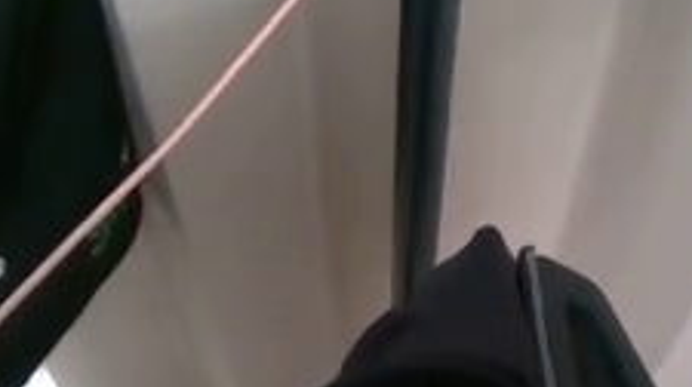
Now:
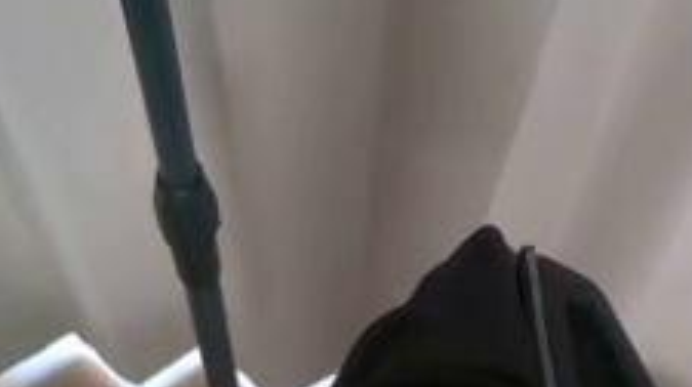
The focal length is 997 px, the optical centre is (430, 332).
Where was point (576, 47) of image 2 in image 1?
out of view
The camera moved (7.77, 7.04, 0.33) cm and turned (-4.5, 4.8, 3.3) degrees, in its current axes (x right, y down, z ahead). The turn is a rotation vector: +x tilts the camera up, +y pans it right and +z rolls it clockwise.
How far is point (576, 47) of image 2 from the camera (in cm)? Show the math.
Match in image 1: out of view, so can't triangulate
Depth ≈ 77.1 cm
